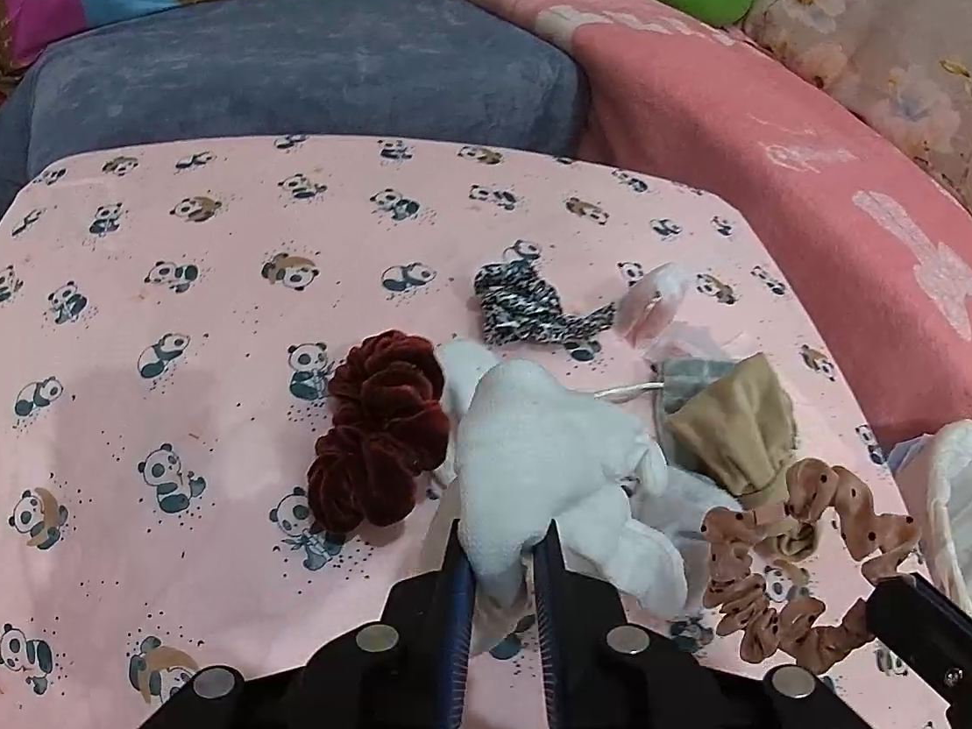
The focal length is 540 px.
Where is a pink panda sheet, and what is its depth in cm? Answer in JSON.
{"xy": [146, 369], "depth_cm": 23.0}
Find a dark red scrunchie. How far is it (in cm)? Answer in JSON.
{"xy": [379, 439], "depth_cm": 20.6}
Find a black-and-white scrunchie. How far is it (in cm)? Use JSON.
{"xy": [523, 303], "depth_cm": 28.4}
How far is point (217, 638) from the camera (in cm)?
17.5
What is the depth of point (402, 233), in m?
0.325
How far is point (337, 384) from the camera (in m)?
0.229
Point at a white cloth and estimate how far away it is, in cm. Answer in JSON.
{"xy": [541, 456], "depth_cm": 11.1}
